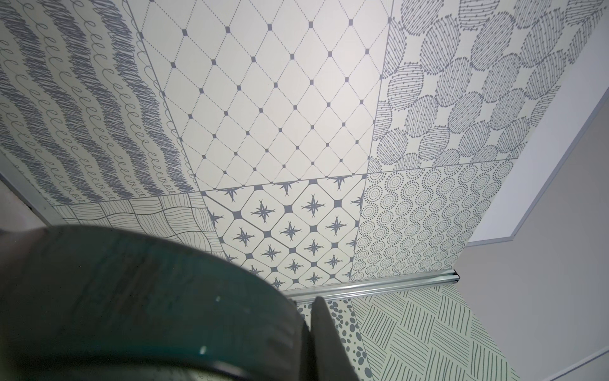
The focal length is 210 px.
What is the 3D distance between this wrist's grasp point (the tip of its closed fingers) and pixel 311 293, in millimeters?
619

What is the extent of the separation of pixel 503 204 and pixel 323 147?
645mm

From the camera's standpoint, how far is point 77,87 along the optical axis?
301 mm

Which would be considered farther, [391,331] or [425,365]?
[391,331]

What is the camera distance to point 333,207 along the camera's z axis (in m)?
0.49

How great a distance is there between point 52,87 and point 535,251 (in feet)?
4.33

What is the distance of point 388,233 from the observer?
22.03 inches

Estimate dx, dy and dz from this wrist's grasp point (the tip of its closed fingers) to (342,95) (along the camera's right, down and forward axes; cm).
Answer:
(6.6, -18.9, 25.3)

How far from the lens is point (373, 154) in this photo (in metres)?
0.42

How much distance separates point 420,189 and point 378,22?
1.089ft

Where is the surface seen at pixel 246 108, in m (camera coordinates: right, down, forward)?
(-0.088, -0.117, 0.342)

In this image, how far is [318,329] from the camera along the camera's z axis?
7.3 cm

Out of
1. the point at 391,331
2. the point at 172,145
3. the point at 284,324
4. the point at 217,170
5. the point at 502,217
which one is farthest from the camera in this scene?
the point at 502,217

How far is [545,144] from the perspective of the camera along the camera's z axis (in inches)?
21.40

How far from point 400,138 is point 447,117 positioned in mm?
88

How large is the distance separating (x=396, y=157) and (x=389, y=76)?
0.491 ft

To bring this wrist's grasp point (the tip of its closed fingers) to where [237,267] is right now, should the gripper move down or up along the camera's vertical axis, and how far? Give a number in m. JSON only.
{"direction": "up", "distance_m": 0.028}

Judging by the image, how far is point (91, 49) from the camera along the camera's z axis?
27.9cm

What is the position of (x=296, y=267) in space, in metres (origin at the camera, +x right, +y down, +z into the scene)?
(-0.015, 0.215, 0.603)

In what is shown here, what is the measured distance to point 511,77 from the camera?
1.192 ft

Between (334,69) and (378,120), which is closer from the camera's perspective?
(334,69)

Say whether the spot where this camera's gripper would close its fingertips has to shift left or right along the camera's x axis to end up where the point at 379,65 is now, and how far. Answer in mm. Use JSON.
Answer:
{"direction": "right", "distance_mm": 120}

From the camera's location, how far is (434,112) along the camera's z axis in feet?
1.26

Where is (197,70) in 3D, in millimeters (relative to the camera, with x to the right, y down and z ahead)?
(-149, -156, 306)

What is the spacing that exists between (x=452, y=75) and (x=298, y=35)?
26.0 centimetres

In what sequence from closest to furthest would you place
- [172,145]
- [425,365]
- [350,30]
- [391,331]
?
[350,30] → [172,145] → [425,365] → [391,331]

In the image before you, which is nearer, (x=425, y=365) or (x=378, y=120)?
(x=378, y=120)
